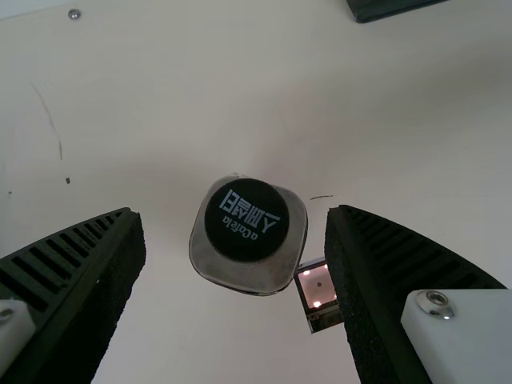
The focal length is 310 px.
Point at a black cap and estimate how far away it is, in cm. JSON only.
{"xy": [246, 216], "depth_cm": 14.1}
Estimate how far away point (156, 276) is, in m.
0.29
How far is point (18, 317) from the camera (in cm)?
6.2
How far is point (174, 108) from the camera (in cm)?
33.9
